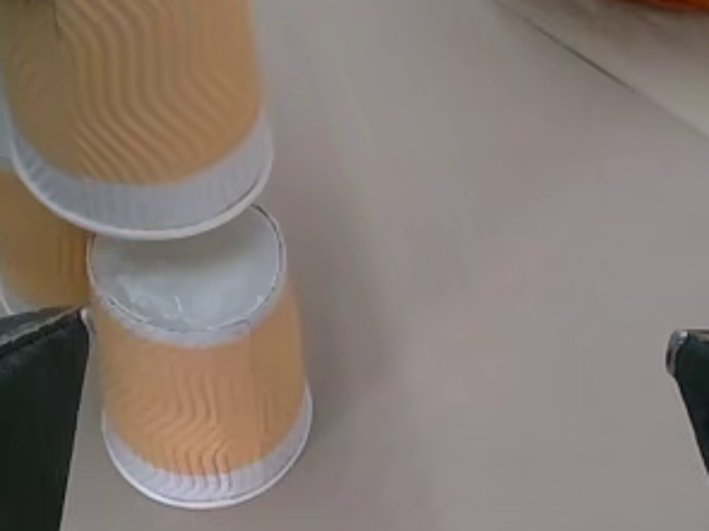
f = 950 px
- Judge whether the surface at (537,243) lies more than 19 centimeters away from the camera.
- yes
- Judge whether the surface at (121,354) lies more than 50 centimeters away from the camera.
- no
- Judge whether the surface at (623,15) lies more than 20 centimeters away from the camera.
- yes
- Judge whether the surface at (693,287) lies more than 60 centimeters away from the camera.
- no
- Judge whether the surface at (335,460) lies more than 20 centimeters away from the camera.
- yes
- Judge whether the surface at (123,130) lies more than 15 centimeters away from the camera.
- yes
